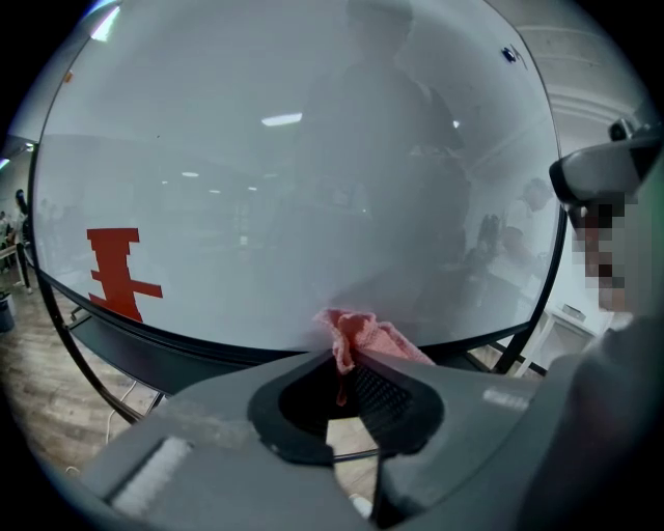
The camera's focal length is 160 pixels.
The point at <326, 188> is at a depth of eight centimetres.
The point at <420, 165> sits eight centimetres from the camera.
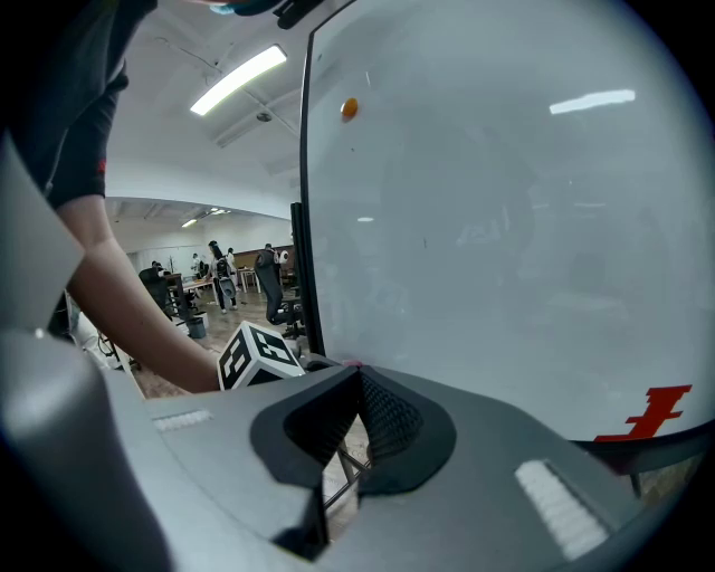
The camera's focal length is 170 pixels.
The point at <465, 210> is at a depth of fourteen centimetres.
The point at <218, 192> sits two hundred thirty-seven centimetres from the camera.
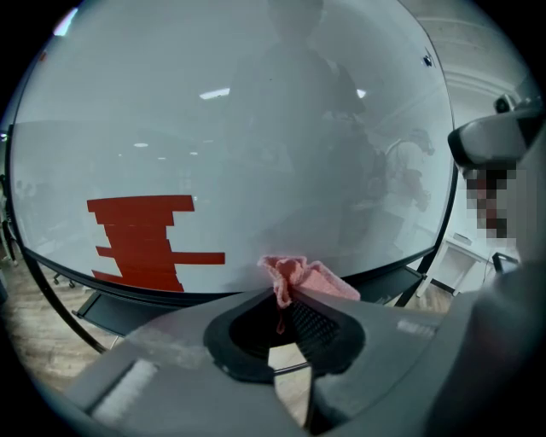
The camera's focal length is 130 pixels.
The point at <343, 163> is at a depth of nine centimetres.
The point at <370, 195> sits eleven centimetres from the camera.
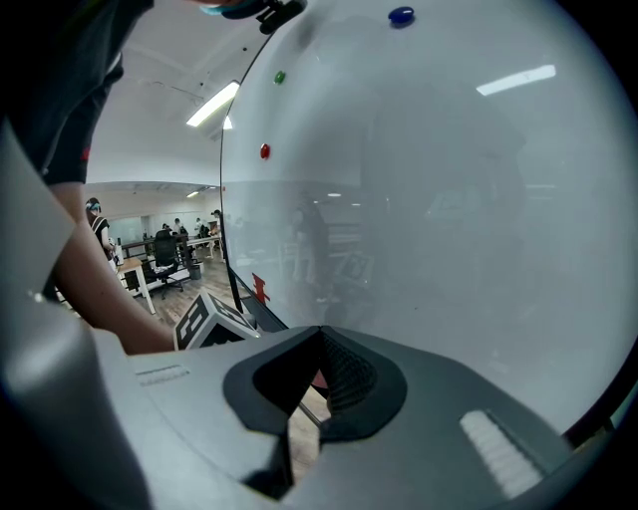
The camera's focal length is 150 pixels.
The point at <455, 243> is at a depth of nine centimetres.
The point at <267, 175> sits twenty-eight centimetres from the camera.
